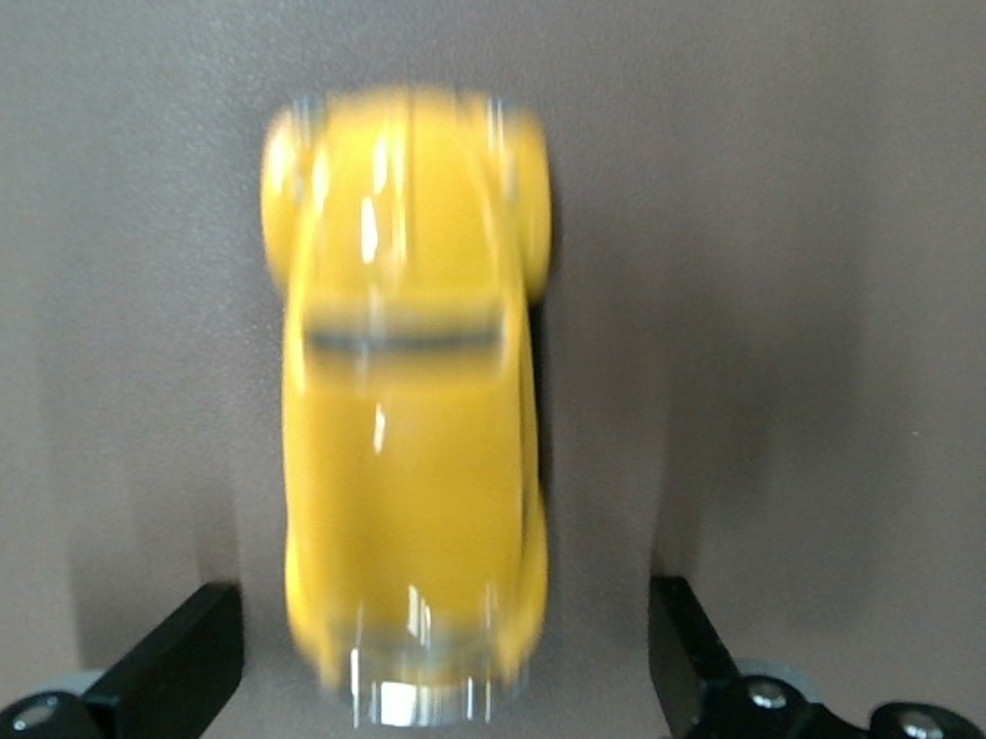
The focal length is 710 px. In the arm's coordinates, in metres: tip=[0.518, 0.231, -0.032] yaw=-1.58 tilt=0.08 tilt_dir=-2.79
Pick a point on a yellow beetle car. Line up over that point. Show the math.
Yellow beetle car: pixel (407, 197)
Going straight down, the gripper lands at: (444, 589)
Error right in the picture: about -0.002 m
Error up in the picture: about 0.089 m
Picture right, in the arm's axes = (cos(yaw), sin(yaw)) = (cos(-1.58), sin(-1.58)) = (-0.009, -1.000)
Picture up, in the arm's axes = (-sin(yaw), cos(yaw)) = (1.000, -0.009)
Move = error right * picture right + error up * picture up = -0.002 * (-0.009, -1.000) + 0.089 * (1.000, -0.009) = (0.089, 0.001) m
New position = tip + move = (0.518, 0.231) + (0.089, 0.001) = (0.607, 0.232) m
Length of the move = sqrt(0.089^2 + 0.001^2) = 0.089 m
Already lined up (within 0.02 m)? 0.089 >= 0.02, so no
